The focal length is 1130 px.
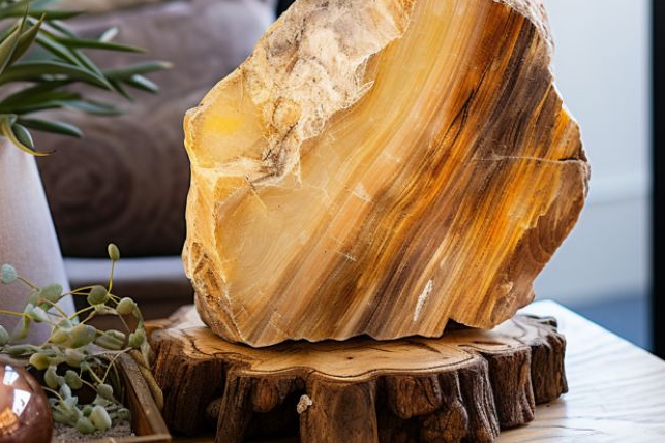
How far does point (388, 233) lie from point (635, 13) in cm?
125

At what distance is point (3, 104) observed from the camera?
3.26 ft

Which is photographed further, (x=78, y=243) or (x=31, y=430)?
(x=78, y=243)

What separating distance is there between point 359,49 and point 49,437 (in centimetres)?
36

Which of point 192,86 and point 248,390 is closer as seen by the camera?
point 248,390

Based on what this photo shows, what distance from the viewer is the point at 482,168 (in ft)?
2.85

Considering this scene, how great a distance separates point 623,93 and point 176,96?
2.74 feet

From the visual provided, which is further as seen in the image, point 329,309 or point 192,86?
point 192,86

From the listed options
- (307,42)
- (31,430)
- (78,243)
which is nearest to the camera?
(31,430)

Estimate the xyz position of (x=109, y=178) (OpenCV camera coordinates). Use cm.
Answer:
(-31, -6, 157)

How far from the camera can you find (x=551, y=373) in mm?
918

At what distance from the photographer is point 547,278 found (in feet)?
6.99

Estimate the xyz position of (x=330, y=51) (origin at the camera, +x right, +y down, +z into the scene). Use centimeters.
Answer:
(0, -13, 86)

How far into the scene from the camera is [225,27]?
1.75 m

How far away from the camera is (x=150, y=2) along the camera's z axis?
192cm

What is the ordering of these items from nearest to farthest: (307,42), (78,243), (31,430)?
(31,430) < (307,42) < (78,243)

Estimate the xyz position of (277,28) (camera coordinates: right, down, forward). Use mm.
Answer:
(-44, -154, 901)

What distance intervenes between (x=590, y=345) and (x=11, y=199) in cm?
54

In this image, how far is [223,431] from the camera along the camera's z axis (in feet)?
2.73

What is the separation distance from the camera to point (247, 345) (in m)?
0.87

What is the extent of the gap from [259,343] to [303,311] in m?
0.04

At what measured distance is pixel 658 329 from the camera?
166 centimetres

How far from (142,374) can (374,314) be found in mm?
184
